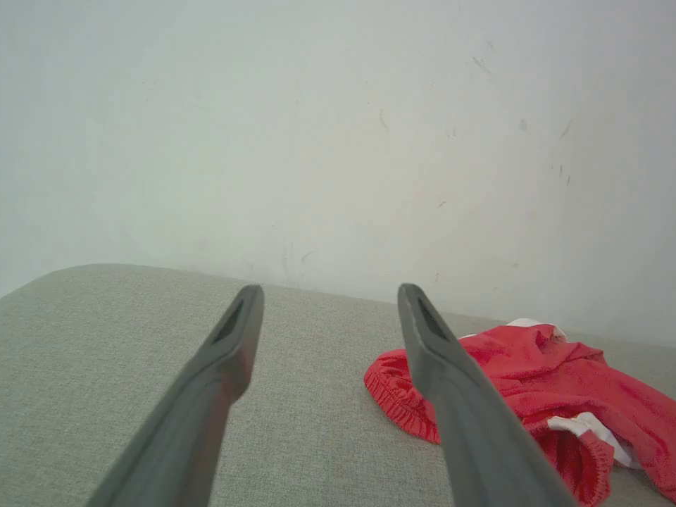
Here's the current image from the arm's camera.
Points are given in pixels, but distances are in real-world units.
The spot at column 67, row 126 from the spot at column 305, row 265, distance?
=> 41.5 cm.
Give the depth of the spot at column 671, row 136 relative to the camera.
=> 47.0 cm.
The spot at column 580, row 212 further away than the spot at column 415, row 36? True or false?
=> True.
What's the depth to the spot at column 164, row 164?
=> 52.3 cm.
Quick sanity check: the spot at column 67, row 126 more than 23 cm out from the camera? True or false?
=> True.
